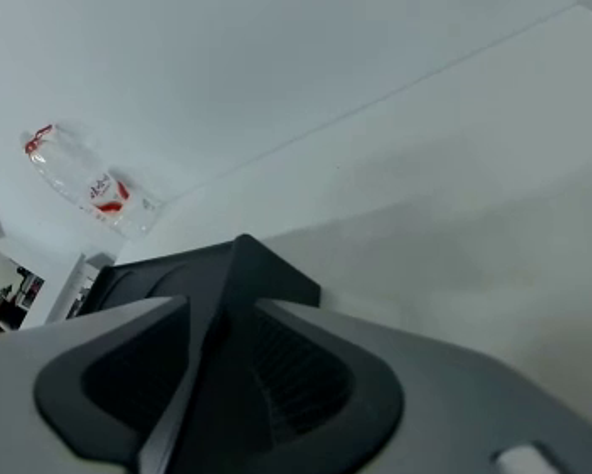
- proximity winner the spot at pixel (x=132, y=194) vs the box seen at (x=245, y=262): the box seen at (x=245, y=262)
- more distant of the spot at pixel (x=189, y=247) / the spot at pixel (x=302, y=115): the spot at pixel (x=189, y=247)
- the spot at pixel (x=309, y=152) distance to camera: 0.273 meters
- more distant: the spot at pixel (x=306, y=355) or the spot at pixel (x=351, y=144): the spot at pixel (x=351, y=144)
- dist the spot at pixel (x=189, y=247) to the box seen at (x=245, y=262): 0.224 meters
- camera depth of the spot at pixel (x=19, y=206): 0.660 meters
